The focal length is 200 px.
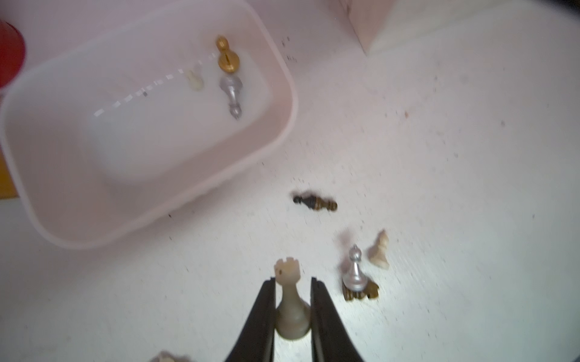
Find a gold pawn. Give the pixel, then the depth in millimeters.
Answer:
(227, 58), 239 millimeters

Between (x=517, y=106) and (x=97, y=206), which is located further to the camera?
(x=517, y=106)

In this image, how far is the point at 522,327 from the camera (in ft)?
0.746

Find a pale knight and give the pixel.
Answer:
[379,251]

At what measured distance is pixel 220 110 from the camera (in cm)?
24.5

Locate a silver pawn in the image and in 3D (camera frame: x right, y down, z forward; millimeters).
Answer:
[355, 269], at (68, 91, 215)

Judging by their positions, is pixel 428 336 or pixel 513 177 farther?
pixel 513 177

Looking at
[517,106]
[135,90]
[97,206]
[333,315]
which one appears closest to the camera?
[333,315]

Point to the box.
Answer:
(288, 103)

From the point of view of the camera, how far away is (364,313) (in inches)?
8.81

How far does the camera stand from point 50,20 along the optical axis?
0.255 metres

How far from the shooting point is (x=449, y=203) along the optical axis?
0.243 metres

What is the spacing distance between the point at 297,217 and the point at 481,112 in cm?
26.8

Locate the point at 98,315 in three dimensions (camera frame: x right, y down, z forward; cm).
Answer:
(-20.3, 13.7, 21.3)

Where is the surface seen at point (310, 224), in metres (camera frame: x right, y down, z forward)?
(0.023, 0.051, 0.234)

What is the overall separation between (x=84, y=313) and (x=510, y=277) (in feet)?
1.552

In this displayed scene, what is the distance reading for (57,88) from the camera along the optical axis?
0.197 metres

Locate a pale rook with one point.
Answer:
(288, 301)

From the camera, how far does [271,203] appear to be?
9.24 inches

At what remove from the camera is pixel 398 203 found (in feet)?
0.789

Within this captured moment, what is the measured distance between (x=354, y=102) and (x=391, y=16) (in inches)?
3.43

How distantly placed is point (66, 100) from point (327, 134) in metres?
0.279
